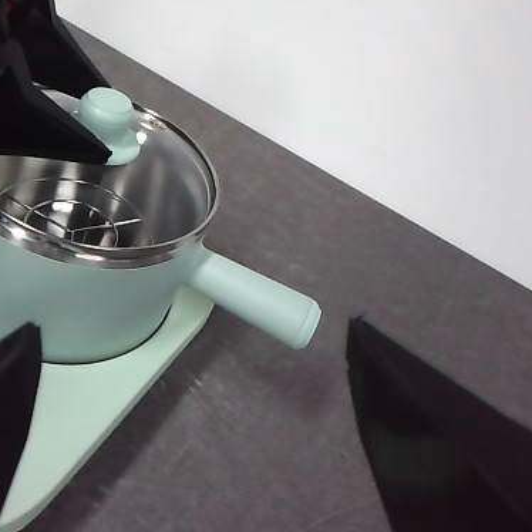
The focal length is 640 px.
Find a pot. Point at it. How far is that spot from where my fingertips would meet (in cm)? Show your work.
Where the fingertips would meet: pixel (198, 342), depth ≈ 12.3 cm
Pot: pixel (83, 251), depth ≈ 31.9 cm
Ahead = object depth - fingertip depth = 31.9 - 12.3 = 19.6 cm
Right of the fingertips ≈ -5.6 cm
Down from the fingertips ≈ 0.2 cm
Distance = sqrt(ahead^2 + right^2 + down^2) = sqrt(19.6^2 + (-5.6)^2 + 0.2^2) = 20.4 cm
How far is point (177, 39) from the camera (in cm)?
80.6
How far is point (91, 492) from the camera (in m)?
0.375
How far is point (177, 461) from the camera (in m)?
0.408
